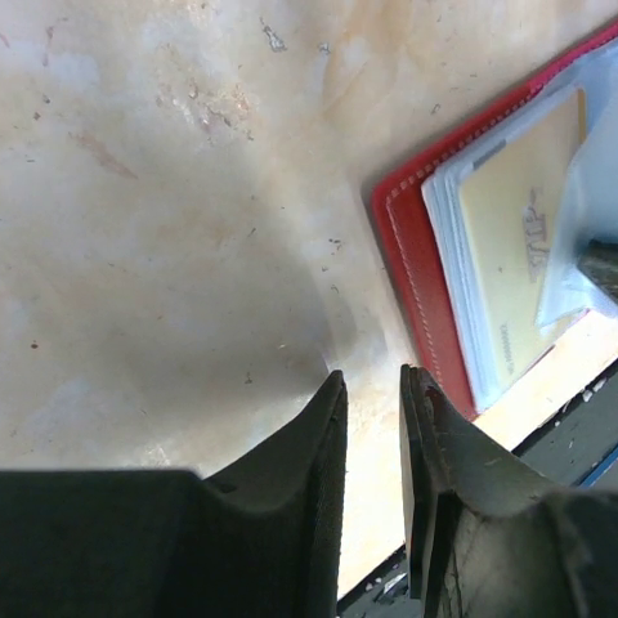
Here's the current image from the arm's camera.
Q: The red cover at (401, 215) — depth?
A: about 5.5 inches
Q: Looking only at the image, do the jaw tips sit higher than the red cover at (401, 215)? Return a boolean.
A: false
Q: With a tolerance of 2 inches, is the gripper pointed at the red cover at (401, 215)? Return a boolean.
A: true
